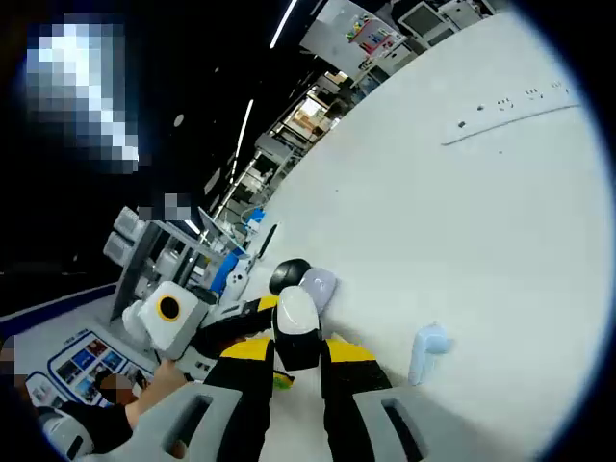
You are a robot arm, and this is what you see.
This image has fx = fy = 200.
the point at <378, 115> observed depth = 0.37 m
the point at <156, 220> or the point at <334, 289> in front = The point at <334, 289>
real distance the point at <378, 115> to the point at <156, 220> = 2.21 m
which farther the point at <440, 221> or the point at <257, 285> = The point at <257, 285>
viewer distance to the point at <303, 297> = 0.13 m
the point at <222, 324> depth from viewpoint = 0.18 m
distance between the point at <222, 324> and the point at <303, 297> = 0.11 m
